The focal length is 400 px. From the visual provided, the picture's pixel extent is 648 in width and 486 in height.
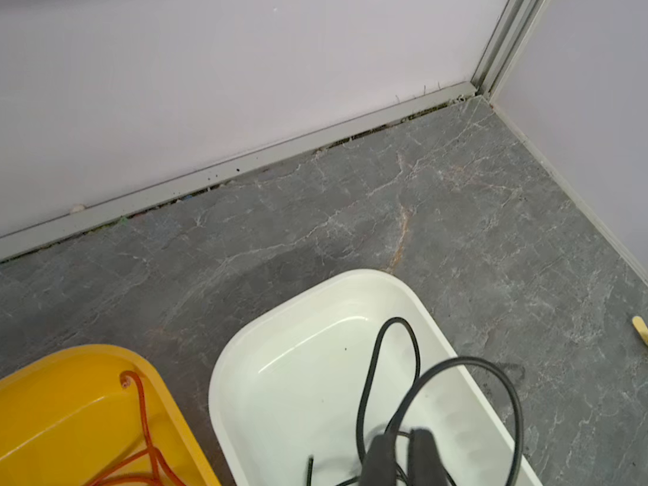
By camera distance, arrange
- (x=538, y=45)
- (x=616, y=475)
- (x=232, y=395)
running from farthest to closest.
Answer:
(x=538, y=45), (x=616, y=475), (x=232, y=395)

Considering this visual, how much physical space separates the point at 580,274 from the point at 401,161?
24.0 cm

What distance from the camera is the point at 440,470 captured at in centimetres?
7.8

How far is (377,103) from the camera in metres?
0.52

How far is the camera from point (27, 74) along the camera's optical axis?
313 millimetres

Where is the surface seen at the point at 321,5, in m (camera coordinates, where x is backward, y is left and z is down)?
(-0.374, 0.000, -0.208)

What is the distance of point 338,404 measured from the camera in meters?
0.33

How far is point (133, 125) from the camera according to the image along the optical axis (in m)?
0.38

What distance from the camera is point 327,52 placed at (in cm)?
42.1

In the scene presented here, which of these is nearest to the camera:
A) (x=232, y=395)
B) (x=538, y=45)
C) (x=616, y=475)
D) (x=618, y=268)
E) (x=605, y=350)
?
(x=232, y=395)

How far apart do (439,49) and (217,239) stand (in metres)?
0.35

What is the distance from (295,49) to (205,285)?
0.744ft

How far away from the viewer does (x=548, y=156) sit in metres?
0.52

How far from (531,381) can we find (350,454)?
0.593ft

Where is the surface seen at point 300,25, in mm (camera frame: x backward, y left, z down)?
(-380, 19, -192)

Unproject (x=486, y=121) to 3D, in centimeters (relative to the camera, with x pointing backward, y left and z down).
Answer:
(-51.5, -22.6, -15.7)

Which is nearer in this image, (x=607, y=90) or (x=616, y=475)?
(x=616, y=475)

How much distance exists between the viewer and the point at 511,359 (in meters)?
0.36

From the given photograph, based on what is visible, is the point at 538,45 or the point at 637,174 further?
the point at 538,45

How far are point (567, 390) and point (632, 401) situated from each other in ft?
0.23

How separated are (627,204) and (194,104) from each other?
51.0 centimetres

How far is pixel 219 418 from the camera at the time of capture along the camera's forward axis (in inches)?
10.46

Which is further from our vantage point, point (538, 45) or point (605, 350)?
point (538, 45)
